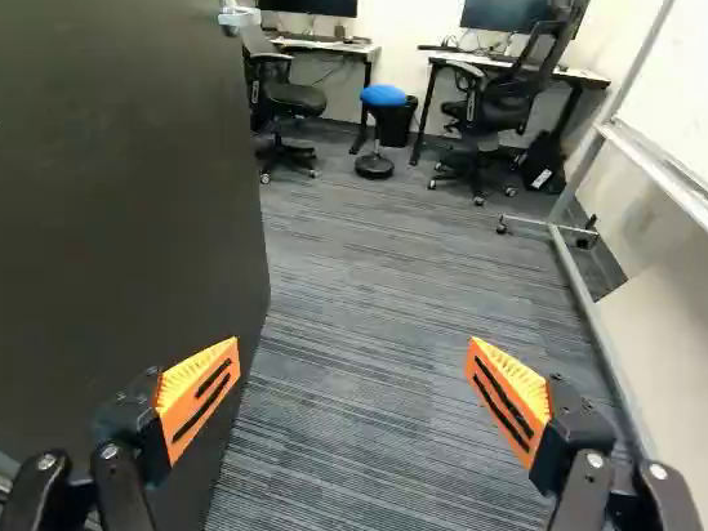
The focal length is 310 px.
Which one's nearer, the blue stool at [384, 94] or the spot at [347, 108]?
blue stool at [384, 94]
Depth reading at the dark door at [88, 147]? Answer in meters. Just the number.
0.34
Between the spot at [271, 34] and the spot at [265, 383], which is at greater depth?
spot at [271, 34]
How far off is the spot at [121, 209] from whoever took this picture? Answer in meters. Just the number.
0.40
